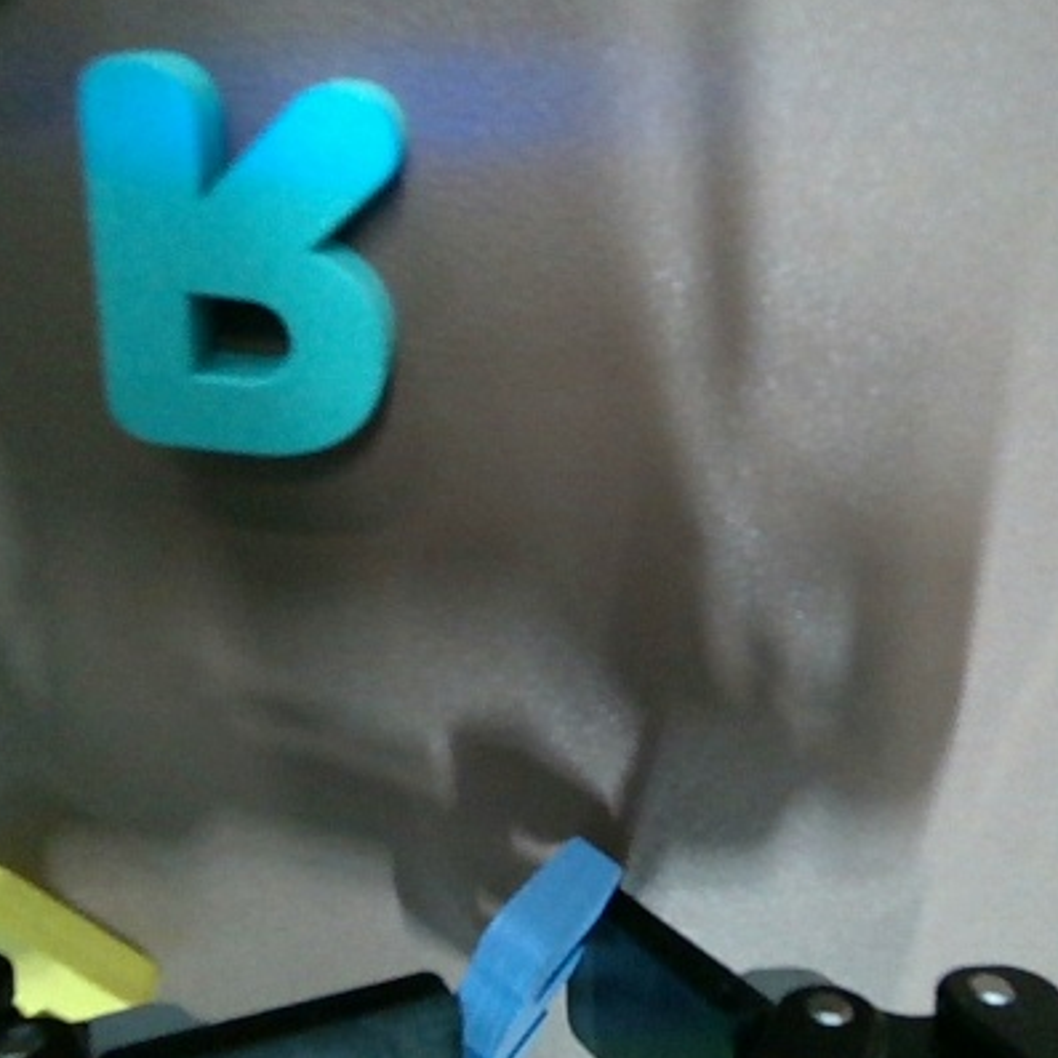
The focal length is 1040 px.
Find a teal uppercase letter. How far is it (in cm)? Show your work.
Position in the image: (238, 257)
Edges: (93, 248), (367, 263)
Span in the image = sqrt((367 - 93)^2 + (263 - 248)^2) = 274 px
Real span ≈ 2.3 cm
Depth = focal length * real span / span in the image = 1040 * 2.3 / 274 = 8.7 cm
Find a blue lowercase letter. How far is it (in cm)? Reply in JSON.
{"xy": [534, 958], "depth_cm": 12.4}
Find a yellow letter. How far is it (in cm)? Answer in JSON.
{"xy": [27, 942], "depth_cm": 13.2}
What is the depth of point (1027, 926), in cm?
15.3
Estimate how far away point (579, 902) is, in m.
0.13
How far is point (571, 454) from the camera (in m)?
0.11
